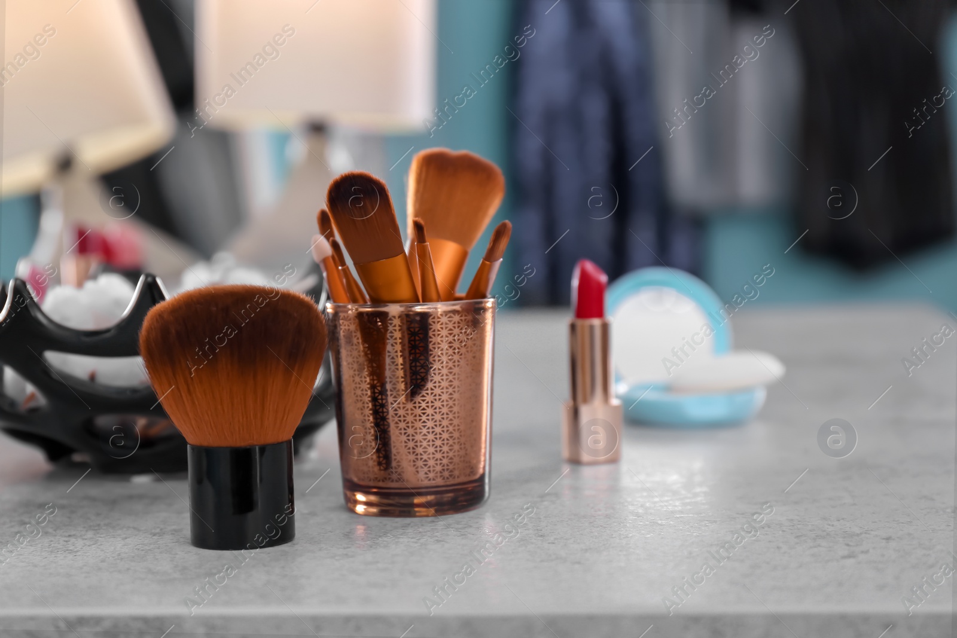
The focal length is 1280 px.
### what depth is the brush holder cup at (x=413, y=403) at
roughly 44.2 cm

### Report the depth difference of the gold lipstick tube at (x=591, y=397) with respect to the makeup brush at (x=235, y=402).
roughly 13.4 cm

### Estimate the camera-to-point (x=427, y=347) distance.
roughly 44.3 cm

